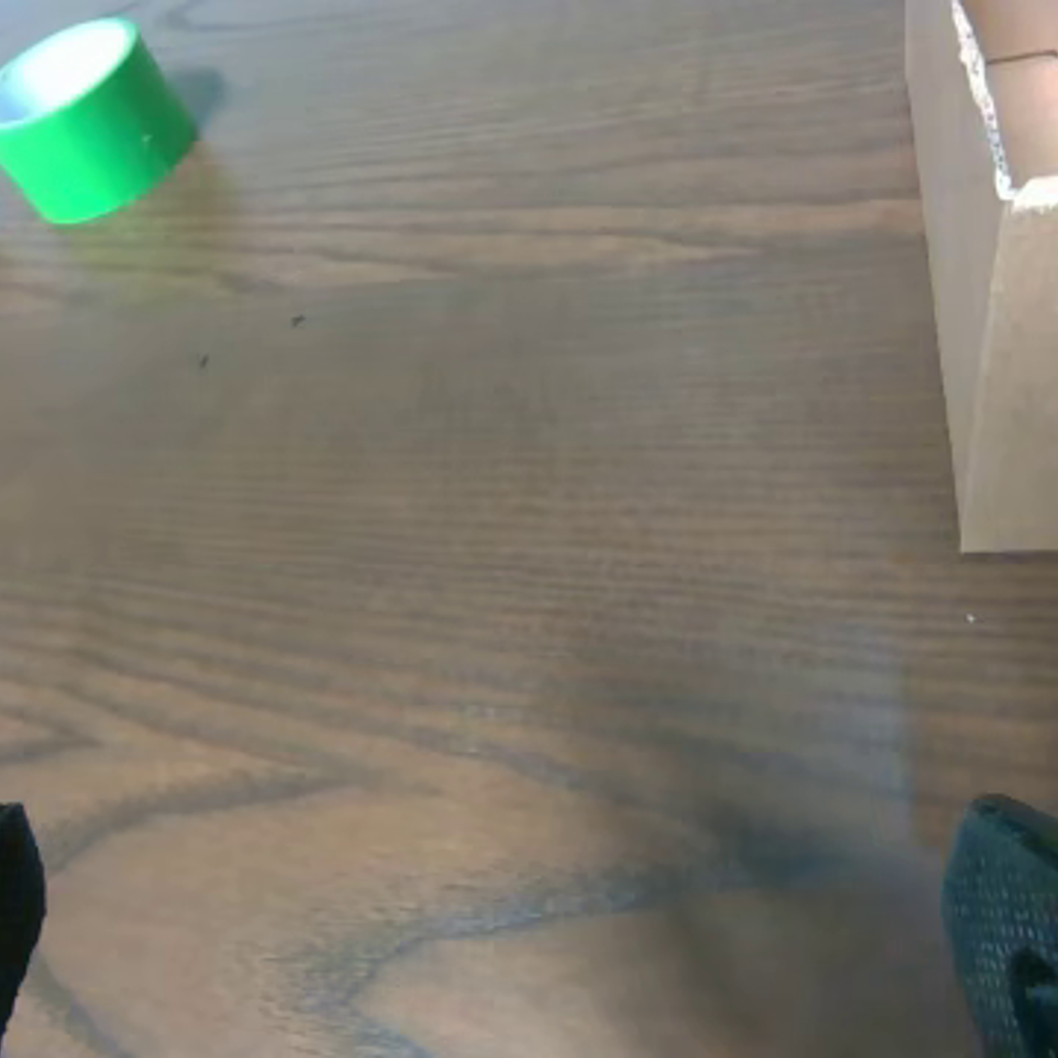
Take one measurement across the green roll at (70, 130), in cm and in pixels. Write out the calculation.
Actual span: about 8.1 cm
Endpoints: (9, 172), (160, 71)
Apparent span = sqrt((160 - 9)^2 + (172 - 71)^2) = 182 px
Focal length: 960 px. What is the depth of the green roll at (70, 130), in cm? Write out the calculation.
Depth = focal length * actual span / apparent span = 960 * 8.1 / 182 = 42.7 cm
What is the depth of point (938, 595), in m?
0.212
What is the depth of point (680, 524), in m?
0.244
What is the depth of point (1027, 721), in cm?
19.1
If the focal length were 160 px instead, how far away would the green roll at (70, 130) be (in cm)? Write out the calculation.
Depth = focal length * actual span / apparent span = 160 * 8.1 / 182 = 7.1 cm
